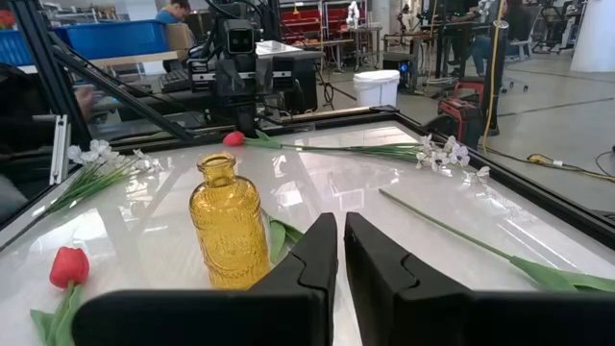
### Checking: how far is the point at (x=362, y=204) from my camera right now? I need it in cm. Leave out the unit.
42.6

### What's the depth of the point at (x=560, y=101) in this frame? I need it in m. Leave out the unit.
3.455

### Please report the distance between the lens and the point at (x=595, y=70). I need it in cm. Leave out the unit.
404.0

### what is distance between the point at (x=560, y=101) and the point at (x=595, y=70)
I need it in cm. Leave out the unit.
122.2

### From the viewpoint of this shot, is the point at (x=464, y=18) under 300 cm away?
nope

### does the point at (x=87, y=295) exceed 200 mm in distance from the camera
yep

